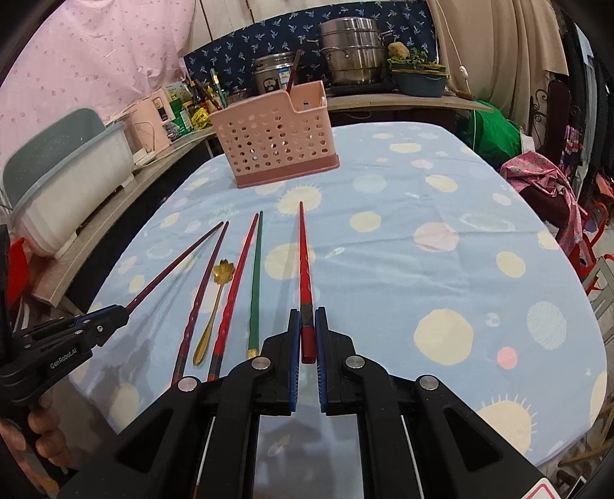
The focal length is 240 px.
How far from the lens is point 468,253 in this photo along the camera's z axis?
19.2 cm

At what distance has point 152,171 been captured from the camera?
0.491 meters

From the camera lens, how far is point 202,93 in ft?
3.248

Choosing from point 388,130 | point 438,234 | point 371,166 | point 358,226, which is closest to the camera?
point 438,234

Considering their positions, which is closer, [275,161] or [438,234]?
[438,234]

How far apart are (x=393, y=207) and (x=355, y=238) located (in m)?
0.068

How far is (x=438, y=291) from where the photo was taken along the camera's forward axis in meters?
0.176

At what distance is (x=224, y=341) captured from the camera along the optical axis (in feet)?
0.618

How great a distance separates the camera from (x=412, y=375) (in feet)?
0.448

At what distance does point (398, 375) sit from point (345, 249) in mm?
132

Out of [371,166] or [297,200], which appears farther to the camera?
[371,166]

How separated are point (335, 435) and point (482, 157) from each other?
114.7 centimetres

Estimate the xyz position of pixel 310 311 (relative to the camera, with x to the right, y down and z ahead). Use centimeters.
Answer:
(0.1, 2.9, 12.9)

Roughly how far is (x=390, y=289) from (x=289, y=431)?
5.35 inches

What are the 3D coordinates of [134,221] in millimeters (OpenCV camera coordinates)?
(-607, -127, 664)

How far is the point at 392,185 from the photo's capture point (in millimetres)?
297

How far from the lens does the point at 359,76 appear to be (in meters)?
0.757
